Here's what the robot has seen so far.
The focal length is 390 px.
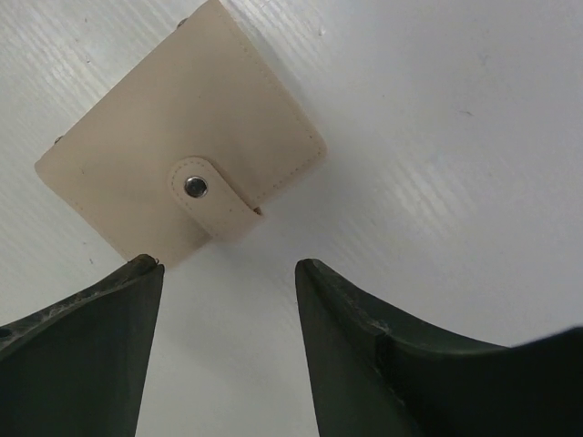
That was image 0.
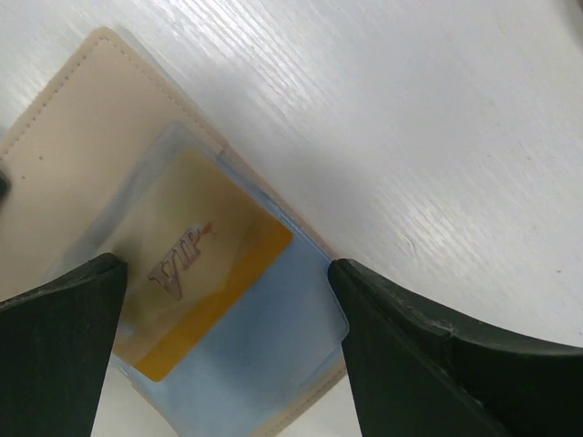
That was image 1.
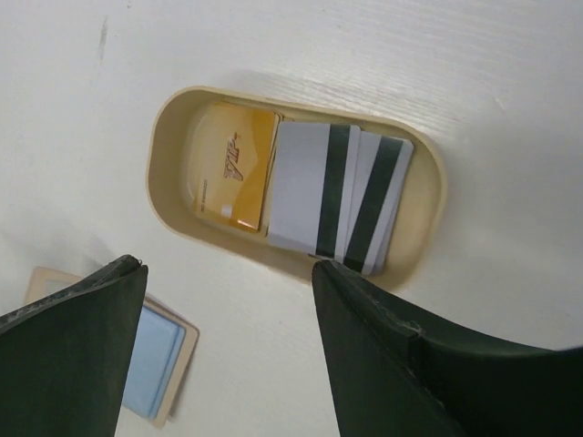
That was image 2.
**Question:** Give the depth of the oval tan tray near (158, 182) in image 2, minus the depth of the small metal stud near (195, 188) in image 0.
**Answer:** 0.117 m.

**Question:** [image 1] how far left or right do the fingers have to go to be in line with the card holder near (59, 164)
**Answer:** Left 0.062 m.

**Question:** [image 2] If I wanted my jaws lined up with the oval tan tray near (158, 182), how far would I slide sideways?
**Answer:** Left 0.052 m.

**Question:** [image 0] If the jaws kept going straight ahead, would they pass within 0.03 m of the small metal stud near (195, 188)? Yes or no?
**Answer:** Yes.

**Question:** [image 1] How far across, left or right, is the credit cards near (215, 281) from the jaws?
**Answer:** Left 0.004 m.

